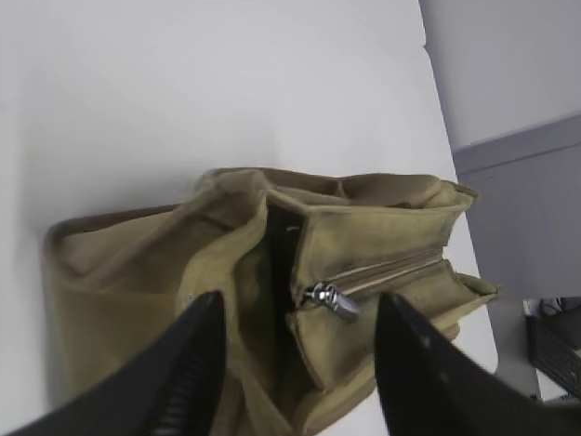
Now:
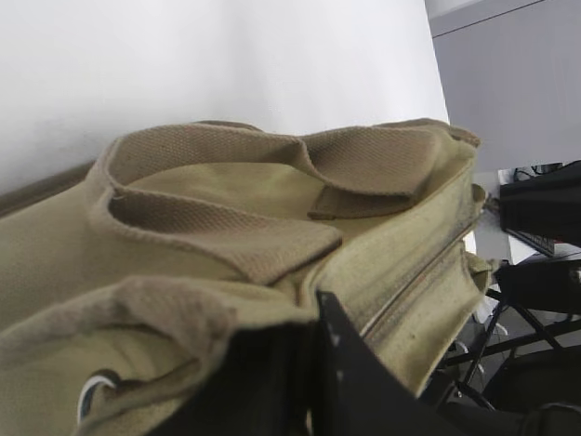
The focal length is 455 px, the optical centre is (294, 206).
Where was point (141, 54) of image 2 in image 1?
[252, 116]
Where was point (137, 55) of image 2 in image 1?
[249, 115]
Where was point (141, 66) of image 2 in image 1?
[251, 123]
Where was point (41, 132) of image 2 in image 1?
[188, 149]
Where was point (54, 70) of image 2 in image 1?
[202, 113]
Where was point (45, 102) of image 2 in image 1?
[193, 131]
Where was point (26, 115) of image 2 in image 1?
[182, 137]
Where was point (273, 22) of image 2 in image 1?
[335, 115]
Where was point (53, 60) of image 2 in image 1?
[202, 107]
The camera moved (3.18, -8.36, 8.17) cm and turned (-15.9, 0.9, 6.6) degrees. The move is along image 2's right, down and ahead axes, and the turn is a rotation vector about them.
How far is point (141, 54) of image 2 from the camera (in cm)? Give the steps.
In image 1: (252, 116)
Lens distortion: small
With the camera's turn undone = (252, 116) rotated by (15.9, -0.9, -6.6) degrees = (221, -20)
Disparity in x = 221 - 141 = 80 px
Pixels from centre = 221 - 294 = -73 px
Depth = (focal length × move right - pixels from centre × move ahead) / disparity = (455 × 3.18 - (-73) × 8.17) / 80 = (1446.9 - (-596.41)) / 80 = 2043.31 / 80 = 25.5 cm
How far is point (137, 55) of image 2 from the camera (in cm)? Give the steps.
In image 1: (249, 115)
Lens distortion: small
With the camera's turn undone = (249, 115) rotated by (15.9, -0.9, -6.6) degrees = (218, -21)
Disparity in x = 218 - 137 = 81 px
Pixels from centre = 218 - 294 = -76 px
Depth = (focal length × move right - pixels from centre × move ahead) / disparity = (455 × 3.18 - (-76) × 8.17) / 81 = (1446.9 - (-620.92)) / 81 = 2067.82 / 81 = 25.5 cm
